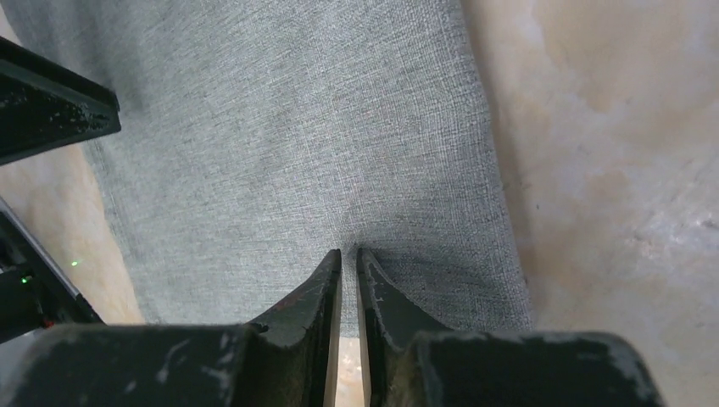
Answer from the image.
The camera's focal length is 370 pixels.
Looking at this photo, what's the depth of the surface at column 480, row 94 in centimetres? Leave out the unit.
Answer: 11.1
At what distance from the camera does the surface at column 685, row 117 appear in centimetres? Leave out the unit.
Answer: 8.9
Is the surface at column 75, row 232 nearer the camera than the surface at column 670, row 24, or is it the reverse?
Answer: surface at column 670, row 24
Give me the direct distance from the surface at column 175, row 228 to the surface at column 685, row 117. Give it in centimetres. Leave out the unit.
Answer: 22.7
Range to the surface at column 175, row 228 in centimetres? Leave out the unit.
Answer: 21.3
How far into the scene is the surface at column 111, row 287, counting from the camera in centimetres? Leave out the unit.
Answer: 29.3
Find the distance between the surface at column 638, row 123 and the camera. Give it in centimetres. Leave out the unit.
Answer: 9.4
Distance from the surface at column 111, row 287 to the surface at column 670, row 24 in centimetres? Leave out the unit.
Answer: 36.1
